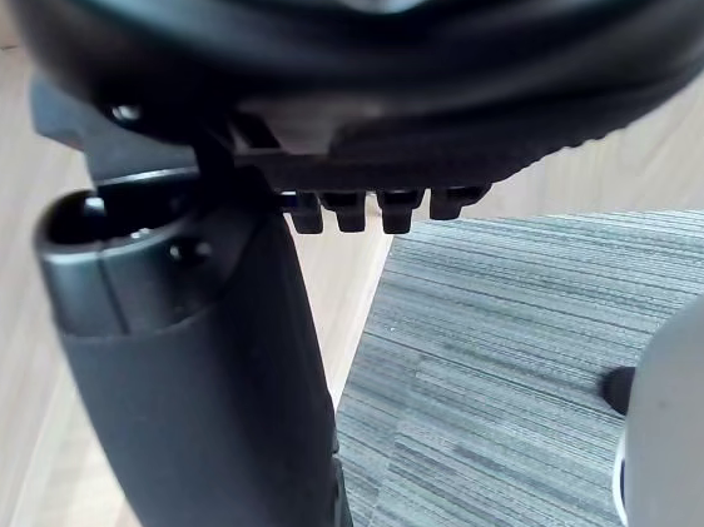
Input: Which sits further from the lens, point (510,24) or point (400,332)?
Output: point (400,332)
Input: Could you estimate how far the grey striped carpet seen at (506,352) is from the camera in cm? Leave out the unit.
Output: 60.3
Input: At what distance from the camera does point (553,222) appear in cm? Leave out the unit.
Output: 62.7
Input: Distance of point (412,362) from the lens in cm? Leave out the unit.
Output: 66.3
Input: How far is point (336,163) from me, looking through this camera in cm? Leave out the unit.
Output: 6.5
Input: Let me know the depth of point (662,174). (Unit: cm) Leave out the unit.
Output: 45.7
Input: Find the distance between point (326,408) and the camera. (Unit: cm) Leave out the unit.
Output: 8.1
